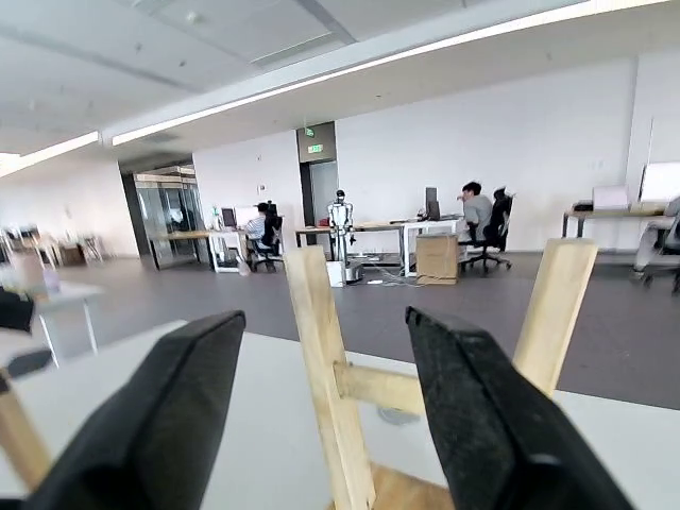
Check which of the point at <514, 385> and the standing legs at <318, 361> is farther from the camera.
the standing legs at <318, 361>
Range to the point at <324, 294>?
approx. 19.7 centimetres
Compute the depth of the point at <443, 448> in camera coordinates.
approx. 7.6 centimetres
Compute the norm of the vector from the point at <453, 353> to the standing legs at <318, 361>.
approx. 13.7 centimetres
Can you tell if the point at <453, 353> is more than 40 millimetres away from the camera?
yes
